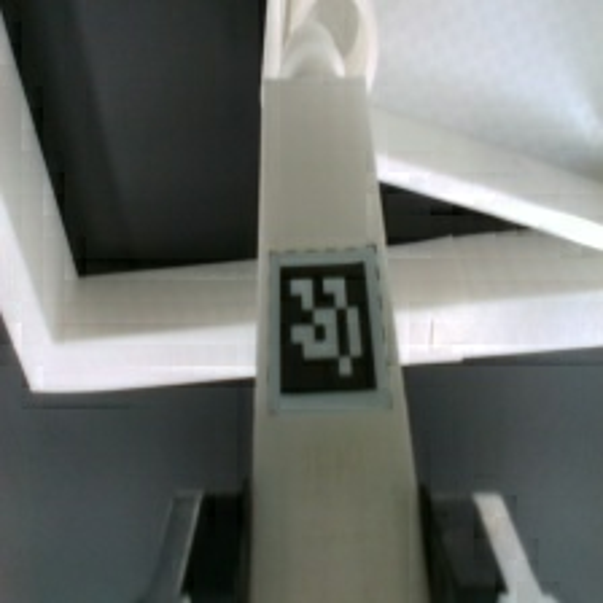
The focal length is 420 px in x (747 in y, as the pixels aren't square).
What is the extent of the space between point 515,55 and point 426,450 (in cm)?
15.2

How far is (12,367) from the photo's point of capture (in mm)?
261

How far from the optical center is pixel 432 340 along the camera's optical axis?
0.685 ft

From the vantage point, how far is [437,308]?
202 millimetres

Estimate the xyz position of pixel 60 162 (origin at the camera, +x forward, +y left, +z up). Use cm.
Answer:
(20.9, 12.0, 3.7)

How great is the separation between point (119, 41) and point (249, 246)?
8.0 cm

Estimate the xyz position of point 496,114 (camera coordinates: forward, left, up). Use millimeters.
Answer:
(195, -87, 47)

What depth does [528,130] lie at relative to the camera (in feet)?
0.647

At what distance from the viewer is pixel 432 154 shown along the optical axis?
185 mm

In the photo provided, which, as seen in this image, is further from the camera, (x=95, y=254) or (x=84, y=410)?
(x=84, y=410)

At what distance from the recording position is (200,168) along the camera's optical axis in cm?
21.0

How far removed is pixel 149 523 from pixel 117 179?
0.167m

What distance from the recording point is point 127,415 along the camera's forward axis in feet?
0.903

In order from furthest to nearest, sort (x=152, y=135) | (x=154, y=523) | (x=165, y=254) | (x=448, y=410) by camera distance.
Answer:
(x=154, y=523)
(x=448, y=410)
(x=165, y=254)
(x=152, y=135)

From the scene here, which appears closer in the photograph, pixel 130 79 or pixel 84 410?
pixel 130 79

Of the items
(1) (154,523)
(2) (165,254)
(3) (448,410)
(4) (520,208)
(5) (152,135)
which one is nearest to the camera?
(4) (520,208)

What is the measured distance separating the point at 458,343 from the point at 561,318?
4.7cm

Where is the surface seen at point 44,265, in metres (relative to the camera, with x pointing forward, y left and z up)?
(0.211, 0.129, 0.009)

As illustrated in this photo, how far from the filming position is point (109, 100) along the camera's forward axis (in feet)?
0.649

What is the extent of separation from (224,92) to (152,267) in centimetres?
7.4

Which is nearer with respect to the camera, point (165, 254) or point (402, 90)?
point (402, 90)

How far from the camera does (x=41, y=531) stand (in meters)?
0.323

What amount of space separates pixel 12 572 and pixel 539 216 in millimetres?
403
